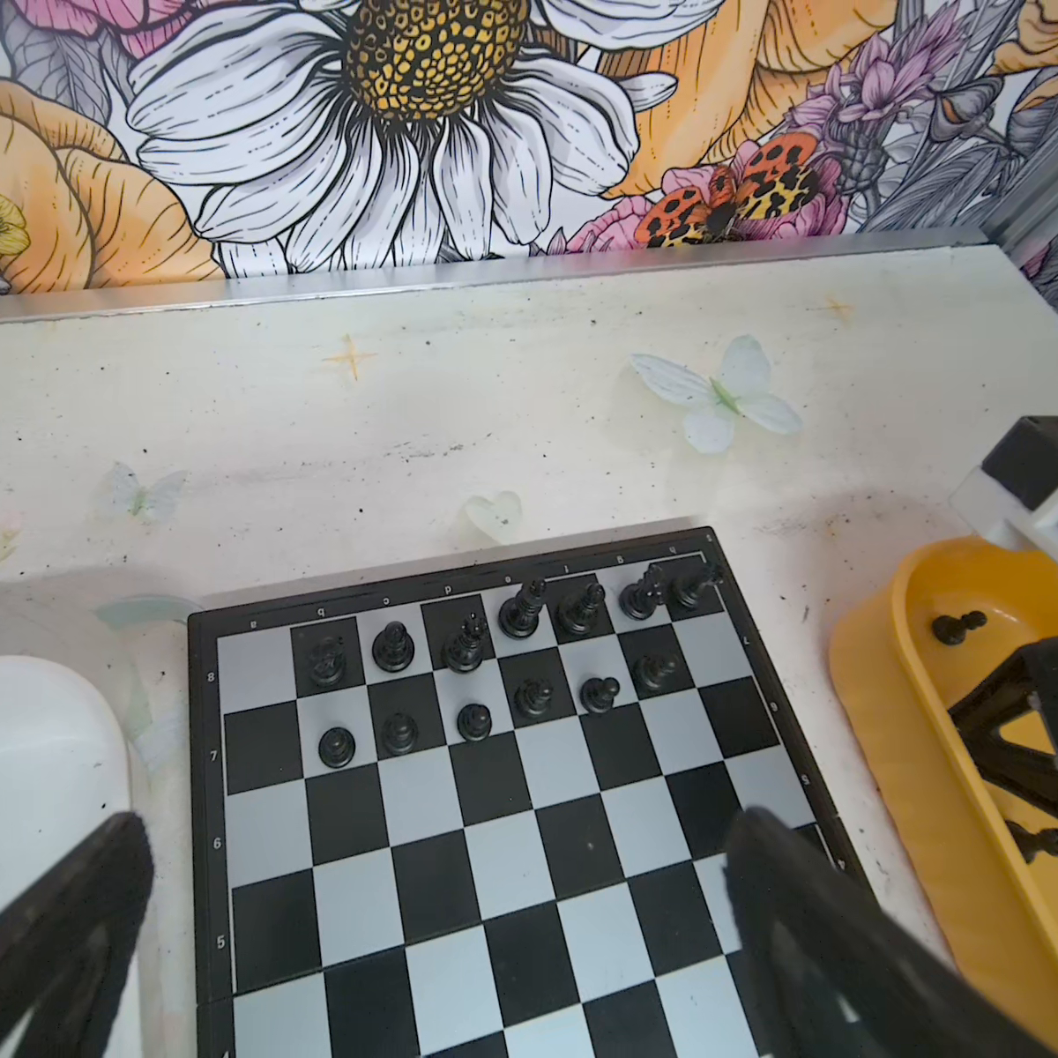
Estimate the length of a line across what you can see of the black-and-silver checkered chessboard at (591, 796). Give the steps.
True size: about 28.4 cm
Edge pixels: (194, 808), (824, 789)
Apparent size = sqrt((824 - 194)^2 + (808 - 789)^2) = 630 px
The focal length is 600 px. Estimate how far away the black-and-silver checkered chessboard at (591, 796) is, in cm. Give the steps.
Distance from the camera = focal length * true size / apparent size = 600 * 28.4 / 630 = 27.0 cm
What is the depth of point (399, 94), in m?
0.352
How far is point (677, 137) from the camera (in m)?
0.419
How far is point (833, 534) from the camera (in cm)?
36.6
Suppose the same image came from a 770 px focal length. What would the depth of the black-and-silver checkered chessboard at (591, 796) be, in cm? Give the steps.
Distance from the camera = focal length * true size / apparent size = 770 * 28.4 / 630 = 34.7 cm
